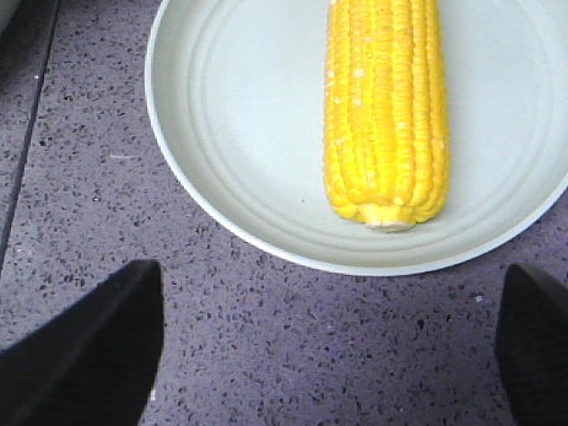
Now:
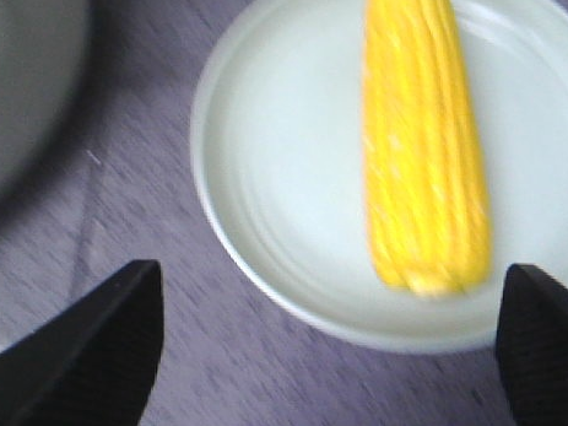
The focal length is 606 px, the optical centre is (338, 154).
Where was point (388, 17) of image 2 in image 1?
out of view
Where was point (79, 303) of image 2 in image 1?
on the gripper
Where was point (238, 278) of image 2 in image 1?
[186, 207]
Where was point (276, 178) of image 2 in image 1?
[232, 107]
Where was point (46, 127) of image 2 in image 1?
out of view
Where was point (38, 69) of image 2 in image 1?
out of view
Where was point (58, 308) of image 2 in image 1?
out of view
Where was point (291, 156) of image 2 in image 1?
[249, 85]
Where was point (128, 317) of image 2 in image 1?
on the gripper
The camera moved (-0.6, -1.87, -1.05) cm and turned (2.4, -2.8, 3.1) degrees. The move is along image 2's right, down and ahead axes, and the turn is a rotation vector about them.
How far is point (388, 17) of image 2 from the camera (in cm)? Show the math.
Same point in image 1: out of view, so can't triangulate
Estimated depth: about 27.3 cm
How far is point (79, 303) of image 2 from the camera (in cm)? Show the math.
Same point in image 1: it moves with the camera, so can't triangulate
Estimated depth: about 9.4 cm
